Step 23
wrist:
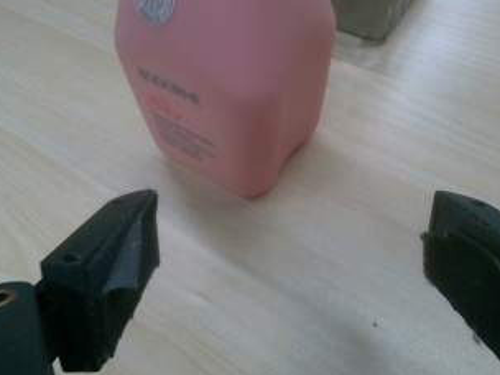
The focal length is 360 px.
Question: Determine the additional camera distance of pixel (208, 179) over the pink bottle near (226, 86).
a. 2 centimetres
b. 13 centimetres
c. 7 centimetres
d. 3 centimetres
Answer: c

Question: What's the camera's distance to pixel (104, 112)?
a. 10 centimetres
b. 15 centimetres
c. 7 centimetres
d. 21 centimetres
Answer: d

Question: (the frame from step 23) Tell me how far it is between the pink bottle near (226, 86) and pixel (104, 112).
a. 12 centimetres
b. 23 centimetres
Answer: a

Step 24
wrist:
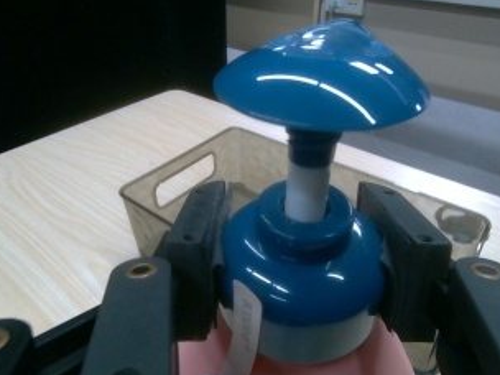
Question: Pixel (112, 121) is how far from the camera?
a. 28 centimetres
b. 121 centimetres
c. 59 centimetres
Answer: c

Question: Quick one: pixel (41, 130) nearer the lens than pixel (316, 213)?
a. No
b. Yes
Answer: a

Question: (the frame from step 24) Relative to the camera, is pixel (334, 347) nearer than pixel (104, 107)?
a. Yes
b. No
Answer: a

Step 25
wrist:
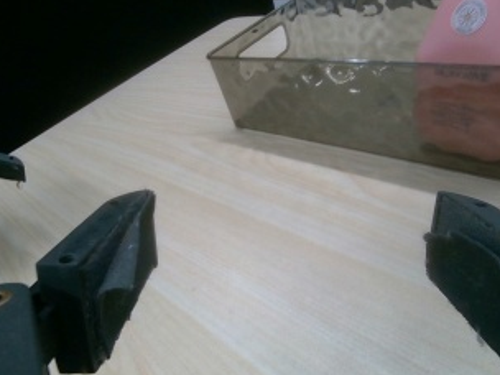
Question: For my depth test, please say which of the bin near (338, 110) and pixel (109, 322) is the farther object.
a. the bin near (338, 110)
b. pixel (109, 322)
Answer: a

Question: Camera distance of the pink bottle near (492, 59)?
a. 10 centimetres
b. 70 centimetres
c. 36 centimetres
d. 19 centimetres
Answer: d

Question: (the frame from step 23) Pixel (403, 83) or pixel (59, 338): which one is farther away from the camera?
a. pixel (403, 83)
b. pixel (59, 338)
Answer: a

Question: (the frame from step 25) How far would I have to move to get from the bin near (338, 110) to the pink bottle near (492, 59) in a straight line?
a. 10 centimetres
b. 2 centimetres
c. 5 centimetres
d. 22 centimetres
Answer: a

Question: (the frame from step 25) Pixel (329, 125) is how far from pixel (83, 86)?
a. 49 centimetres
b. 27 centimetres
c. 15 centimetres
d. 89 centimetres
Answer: d

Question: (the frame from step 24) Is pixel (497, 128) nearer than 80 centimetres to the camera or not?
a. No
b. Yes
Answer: a

